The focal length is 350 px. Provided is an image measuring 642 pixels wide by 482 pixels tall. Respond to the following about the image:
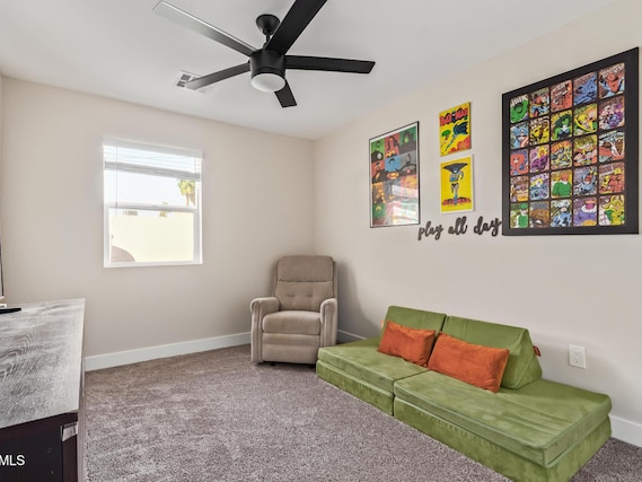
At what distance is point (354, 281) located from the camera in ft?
13.1

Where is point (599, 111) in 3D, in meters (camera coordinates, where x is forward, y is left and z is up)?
(2.20, -1.68, 0.78)

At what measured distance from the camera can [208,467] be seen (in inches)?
71.0

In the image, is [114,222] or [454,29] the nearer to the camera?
[454,29]

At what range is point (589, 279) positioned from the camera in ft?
7.40

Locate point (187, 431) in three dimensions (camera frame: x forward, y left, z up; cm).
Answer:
(214, 83, -118)

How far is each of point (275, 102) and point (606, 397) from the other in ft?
10.9

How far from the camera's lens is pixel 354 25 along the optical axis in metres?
2.27

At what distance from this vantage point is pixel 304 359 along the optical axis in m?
3.23

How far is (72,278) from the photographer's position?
121 inches

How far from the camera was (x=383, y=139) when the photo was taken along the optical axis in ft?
11.9

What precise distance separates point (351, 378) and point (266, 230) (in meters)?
2.14

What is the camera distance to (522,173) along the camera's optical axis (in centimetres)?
254

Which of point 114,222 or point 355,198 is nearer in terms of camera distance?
point 114,222

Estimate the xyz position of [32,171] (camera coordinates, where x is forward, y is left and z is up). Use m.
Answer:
(2.93, 2.50, 0.60)

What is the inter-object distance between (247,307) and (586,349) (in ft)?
10.2

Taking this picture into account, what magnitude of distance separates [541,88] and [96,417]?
3726 millimetres

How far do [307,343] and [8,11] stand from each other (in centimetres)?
317

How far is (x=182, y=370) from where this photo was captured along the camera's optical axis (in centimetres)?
316

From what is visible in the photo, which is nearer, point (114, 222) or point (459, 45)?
point (459, 45)

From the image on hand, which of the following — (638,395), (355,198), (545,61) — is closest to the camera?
(638,395)

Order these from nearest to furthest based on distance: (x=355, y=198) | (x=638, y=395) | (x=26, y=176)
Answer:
1. (x=638, y=395)
2. (x=26, y=176)
3. (x=355, y=198)

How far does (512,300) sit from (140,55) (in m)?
3.26
